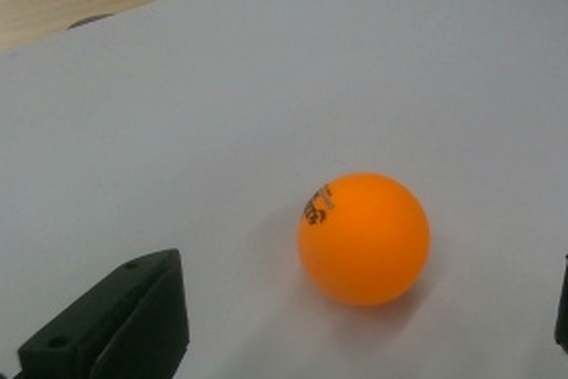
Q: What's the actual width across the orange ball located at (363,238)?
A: Somewhere near 3.8 cm.
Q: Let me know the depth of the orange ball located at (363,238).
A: The camera is 11.8 cm from the orange ball located at (363,238).
